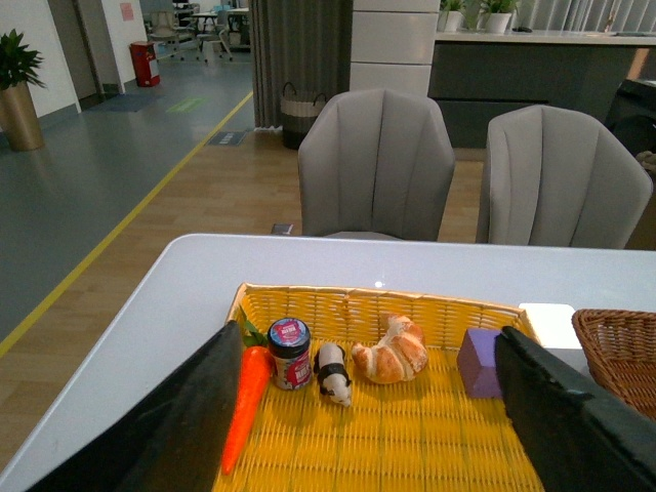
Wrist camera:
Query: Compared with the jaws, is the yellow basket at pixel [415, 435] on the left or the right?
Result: right
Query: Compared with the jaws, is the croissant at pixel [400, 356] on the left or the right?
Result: right
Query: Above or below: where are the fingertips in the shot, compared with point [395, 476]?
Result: above
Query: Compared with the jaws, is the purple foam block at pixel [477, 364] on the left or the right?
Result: right
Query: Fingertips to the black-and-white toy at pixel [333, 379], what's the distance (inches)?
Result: roughly 14.7 in
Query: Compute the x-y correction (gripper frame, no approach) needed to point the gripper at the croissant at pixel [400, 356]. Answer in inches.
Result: right 3.0 in, down 10.8 in
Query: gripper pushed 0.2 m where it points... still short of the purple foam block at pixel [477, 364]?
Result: yes
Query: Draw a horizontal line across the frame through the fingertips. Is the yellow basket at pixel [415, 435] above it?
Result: no
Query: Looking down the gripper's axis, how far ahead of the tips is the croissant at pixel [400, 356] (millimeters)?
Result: roughly 276 mm
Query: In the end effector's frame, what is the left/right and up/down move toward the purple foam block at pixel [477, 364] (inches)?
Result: right 6.3 in, down 10.6 in
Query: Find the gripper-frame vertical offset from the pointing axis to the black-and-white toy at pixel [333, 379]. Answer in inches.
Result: down 11.1 in
